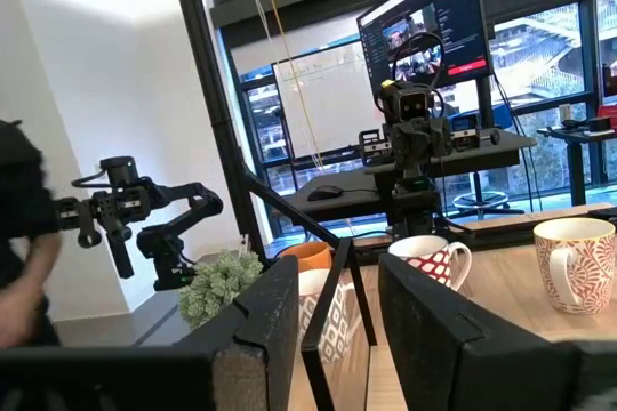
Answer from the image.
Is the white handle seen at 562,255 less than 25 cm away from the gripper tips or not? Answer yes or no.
No.
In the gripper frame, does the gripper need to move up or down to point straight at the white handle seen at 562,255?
Down.
